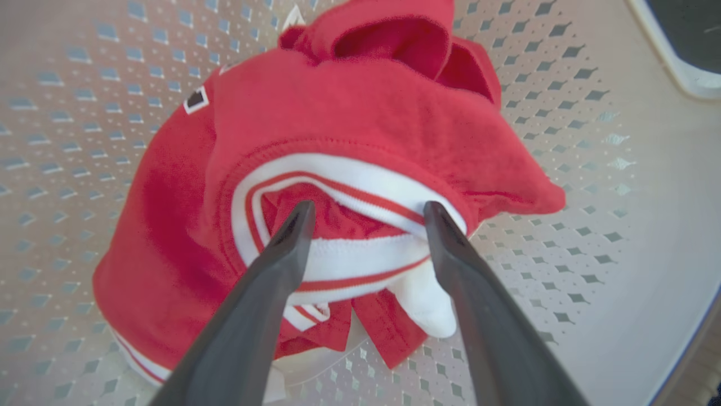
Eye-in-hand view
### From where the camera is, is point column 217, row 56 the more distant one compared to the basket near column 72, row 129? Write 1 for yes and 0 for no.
1

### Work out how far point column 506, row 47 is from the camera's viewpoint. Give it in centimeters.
13.9 cm

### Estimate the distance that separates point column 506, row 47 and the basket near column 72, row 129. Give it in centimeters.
20.2 cm

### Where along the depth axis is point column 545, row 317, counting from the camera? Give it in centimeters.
12.4 cm

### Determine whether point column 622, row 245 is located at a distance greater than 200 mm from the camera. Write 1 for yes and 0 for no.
0

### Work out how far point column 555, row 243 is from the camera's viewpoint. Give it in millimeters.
143 mm

